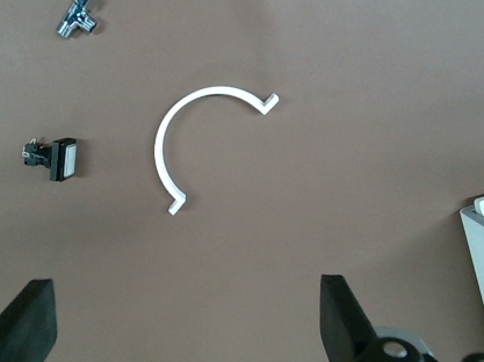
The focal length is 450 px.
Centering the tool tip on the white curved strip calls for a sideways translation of 6.7cm right.
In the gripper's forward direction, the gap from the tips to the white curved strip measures 39.8cm.
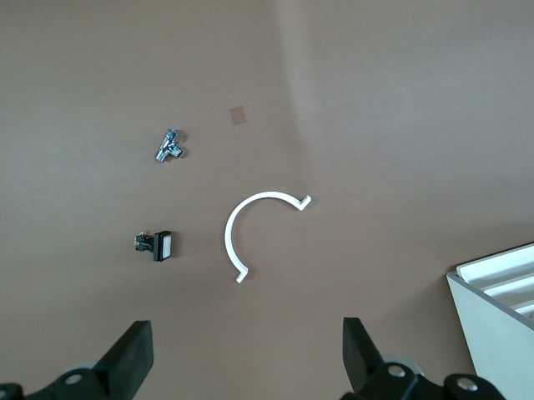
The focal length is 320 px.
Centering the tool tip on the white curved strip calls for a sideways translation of 0.7cm right.
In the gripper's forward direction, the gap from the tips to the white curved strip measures 42.0cm.
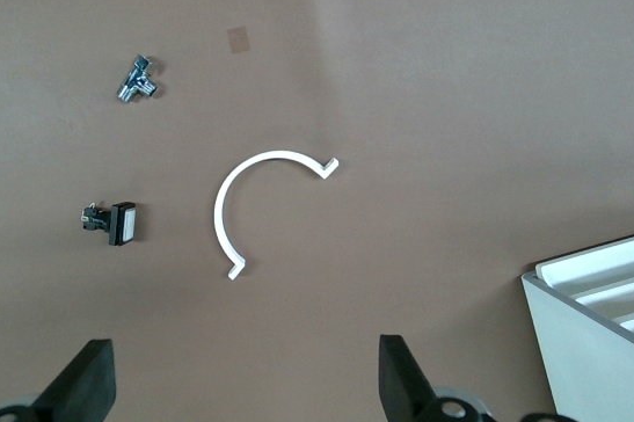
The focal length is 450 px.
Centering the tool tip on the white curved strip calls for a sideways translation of 1.0cm right.
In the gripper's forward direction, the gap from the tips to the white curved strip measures 40.6cm.
